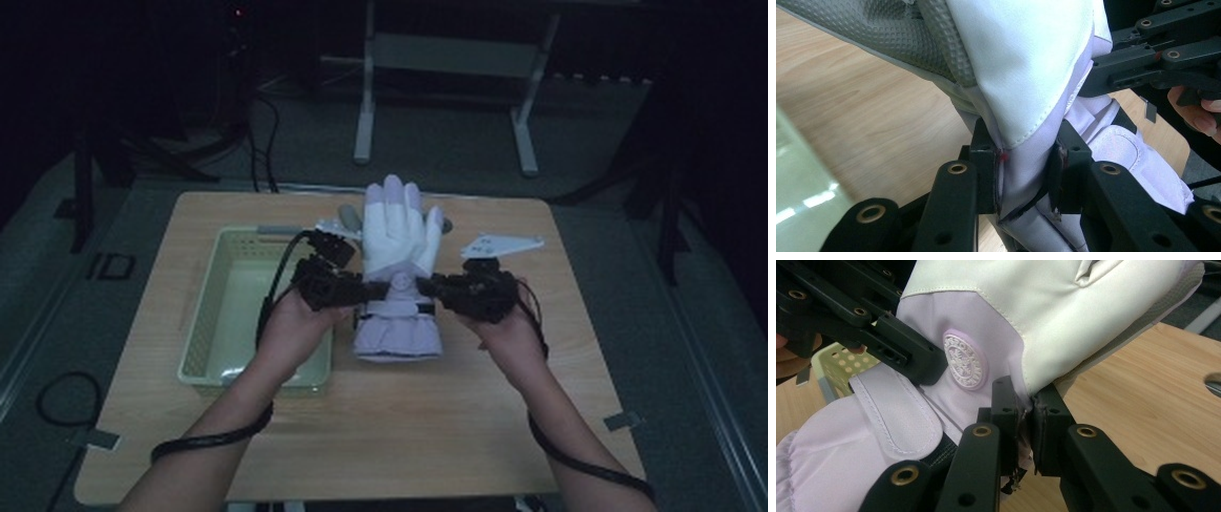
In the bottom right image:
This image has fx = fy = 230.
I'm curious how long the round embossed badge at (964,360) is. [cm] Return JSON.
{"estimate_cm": 3.0}
